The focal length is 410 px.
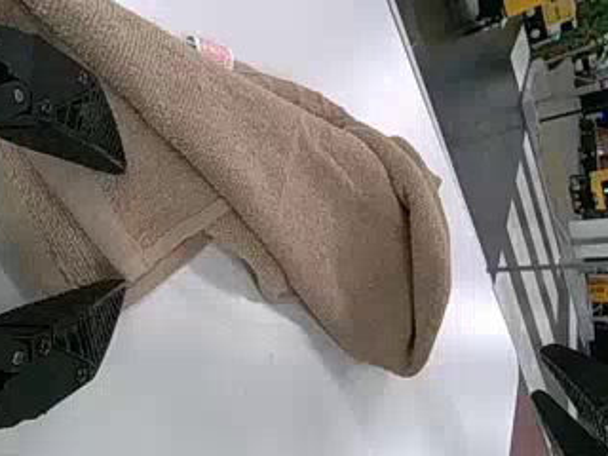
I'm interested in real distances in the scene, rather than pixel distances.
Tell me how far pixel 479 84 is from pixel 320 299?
14.934 feet

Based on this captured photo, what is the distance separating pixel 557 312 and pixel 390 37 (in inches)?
255.15

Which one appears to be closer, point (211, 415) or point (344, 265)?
point (211, 415)

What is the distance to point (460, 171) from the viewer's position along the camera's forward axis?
11.078 feet

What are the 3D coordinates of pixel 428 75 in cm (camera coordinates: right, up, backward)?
(90.4, 112.2, -308.3)

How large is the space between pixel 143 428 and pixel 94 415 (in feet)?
0.091

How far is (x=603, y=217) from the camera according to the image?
25.688 ft

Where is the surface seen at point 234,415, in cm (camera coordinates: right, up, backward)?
(-4.2, -11.1, -24.1)

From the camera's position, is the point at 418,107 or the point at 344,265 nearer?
the point at 344,265

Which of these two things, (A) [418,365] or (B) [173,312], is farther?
(A) [418,365]

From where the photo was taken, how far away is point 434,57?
10.631ft

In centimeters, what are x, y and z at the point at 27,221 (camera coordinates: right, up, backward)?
(-11.8, 0.3, -16.6)

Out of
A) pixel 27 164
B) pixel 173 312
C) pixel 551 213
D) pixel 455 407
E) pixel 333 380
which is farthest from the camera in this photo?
pixel 551 213

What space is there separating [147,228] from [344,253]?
0.139 metres

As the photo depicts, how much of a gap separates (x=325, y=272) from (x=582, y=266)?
3459mm

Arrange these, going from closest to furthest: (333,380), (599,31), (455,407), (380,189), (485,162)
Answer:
(380,189)
(333,380)
(455,407)
(485,162)
(599,31)

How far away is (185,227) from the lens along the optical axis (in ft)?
0.701

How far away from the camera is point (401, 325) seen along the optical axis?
12.61 inches

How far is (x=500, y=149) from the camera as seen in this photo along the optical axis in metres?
4.546

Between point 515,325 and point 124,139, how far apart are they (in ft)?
14.845

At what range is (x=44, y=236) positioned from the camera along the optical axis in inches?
6.69

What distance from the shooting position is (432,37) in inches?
129.16

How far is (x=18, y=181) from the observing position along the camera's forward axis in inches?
6.46
